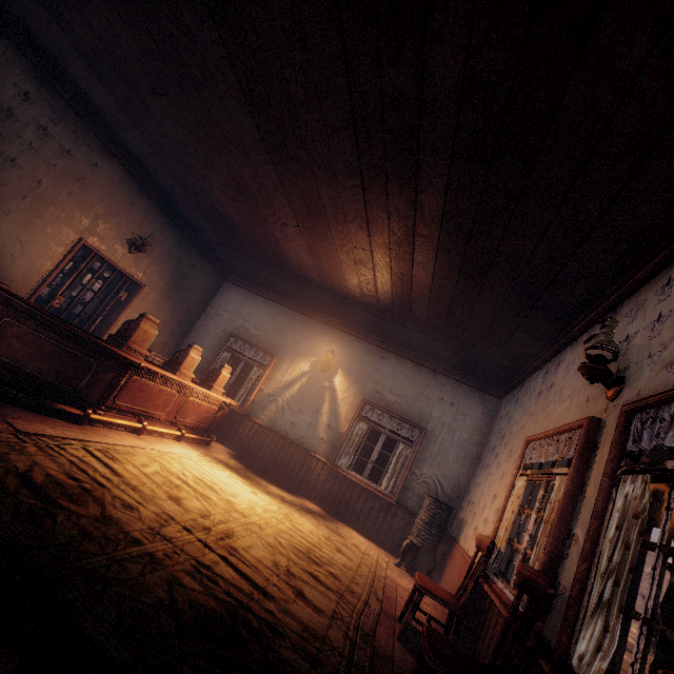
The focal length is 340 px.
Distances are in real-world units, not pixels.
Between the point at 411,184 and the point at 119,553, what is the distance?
394 cm

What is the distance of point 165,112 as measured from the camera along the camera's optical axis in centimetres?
449

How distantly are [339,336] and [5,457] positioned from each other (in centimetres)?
658

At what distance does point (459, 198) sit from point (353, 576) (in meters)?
4.47

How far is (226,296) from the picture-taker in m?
9.63

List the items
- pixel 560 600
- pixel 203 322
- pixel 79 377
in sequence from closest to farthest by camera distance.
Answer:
pixel 560 600 < pixel 79 377 < pixel 203 322

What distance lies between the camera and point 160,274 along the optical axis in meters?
7.83

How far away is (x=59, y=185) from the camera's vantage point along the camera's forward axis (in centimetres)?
550

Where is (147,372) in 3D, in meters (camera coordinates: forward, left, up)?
(4.94, 2.77, -0.52)

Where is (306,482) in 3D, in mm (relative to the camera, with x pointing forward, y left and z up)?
(7297, 650, -3158)

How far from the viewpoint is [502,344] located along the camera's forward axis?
5543mm

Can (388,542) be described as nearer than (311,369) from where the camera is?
Yes

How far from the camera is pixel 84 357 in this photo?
13.5 feet

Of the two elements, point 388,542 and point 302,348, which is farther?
point 302,348

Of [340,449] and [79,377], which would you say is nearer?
[79,377]

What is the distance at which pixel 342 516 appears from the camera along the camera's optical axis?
22.7 ft

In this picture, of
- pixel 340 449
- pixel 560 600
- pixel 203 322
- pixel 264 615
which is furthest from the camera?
pixel 203 322

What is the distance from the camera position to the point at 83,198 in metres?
5.88

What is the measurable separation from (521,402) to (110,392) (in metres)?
6.06

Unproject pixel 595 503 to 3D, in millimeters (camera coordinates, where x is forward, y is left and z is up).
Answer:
(2111, -1620, -1046)

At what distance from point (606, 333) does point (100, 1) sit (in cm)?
608

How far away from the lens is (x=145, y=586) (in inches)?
80.0

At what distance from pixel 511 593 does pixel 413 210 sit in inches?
148
